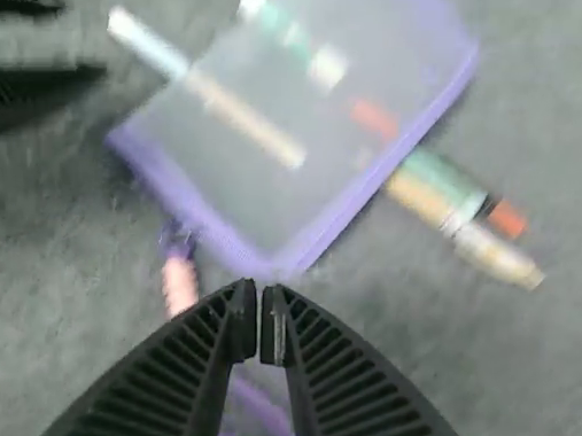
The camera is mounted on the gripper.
the orange-tipped pen near <503, 216> depth (mm) = 338
camera-to-yellow pen near <497, 259> distance (mm) = 327
the surface at <485, 84> camera distance (mm) = 376
the translucent purple pouch near <302, 132> depth value (mm) = 325
the surface at <365, 263> observed depth (mm) = 311
Distance (the yellow pen near <497, 259>, the translucent purple pouch near <302, 132>) (mm) = 148
Euclidean distance the surface at <348, 211> to the orange-tipped pen near <503, 216> (mm) = 107
